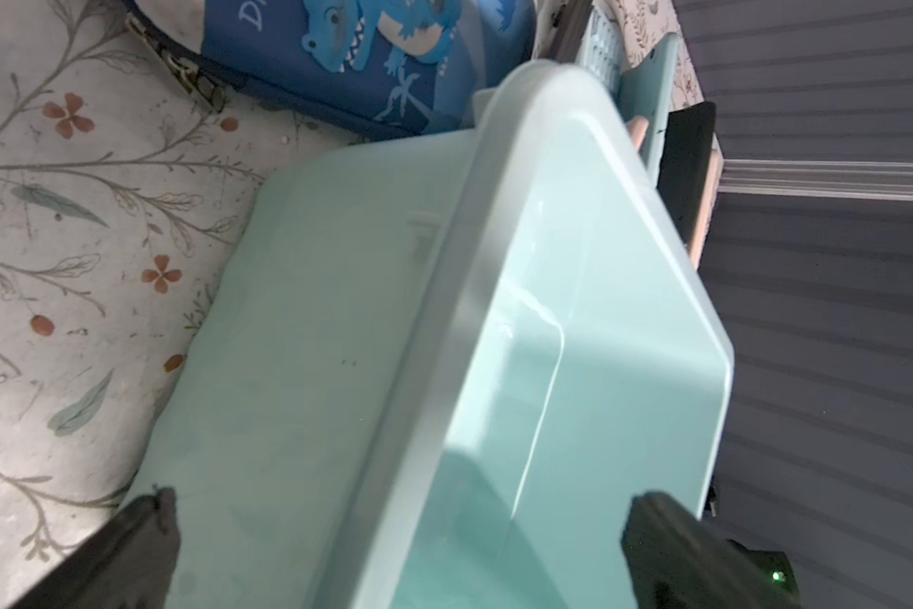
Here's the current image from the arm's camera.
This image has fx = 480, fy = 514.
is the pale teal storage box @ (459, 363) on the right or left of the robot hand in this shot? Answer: right
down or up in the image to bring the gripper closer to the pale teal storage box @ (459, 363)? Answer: up
